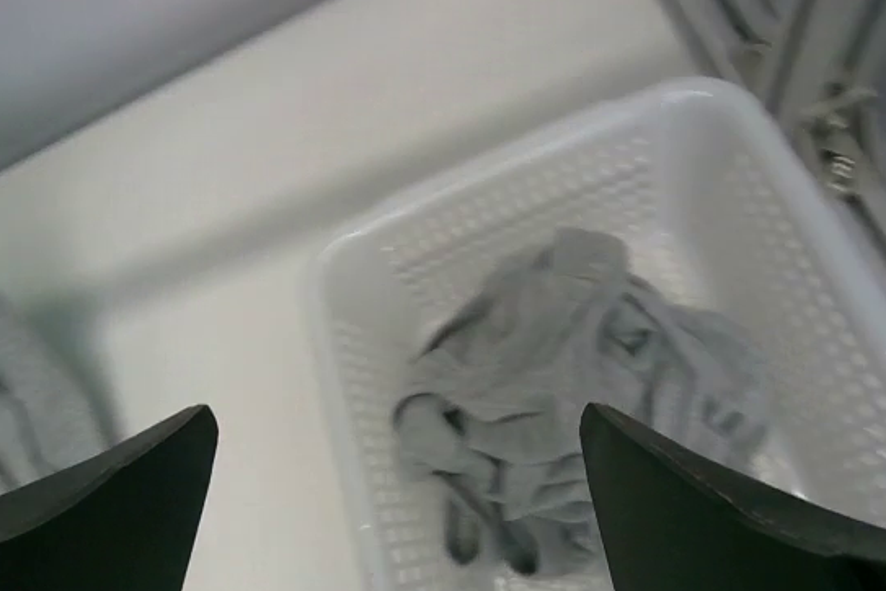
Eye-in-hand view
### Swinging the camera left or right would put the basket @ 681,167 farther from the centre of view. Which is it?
left

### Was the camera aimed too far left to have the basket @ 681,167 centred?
yes

